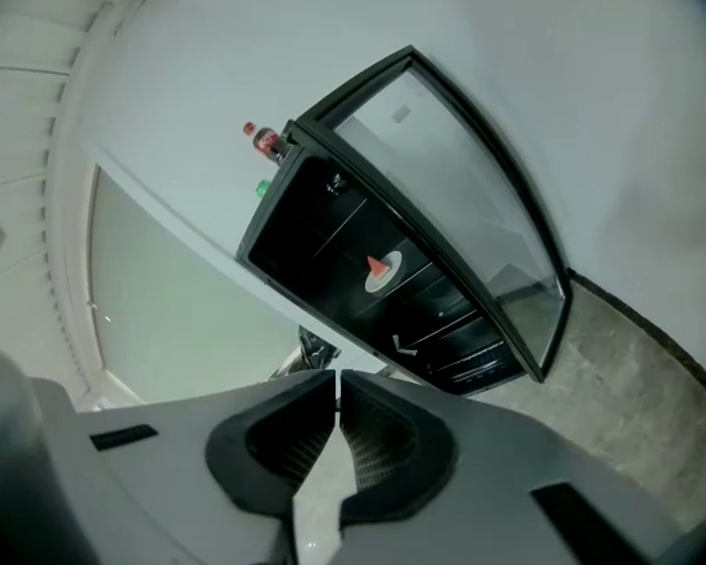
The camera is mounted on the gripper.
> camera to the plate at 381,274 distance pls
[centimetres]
~63.6 cm
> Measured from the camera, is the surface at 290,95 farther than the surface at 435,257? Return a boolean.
True
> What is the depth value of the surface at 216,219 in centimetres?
~80.7 cm
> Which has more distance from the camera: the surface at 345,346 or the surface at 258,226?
The surface at 345,346
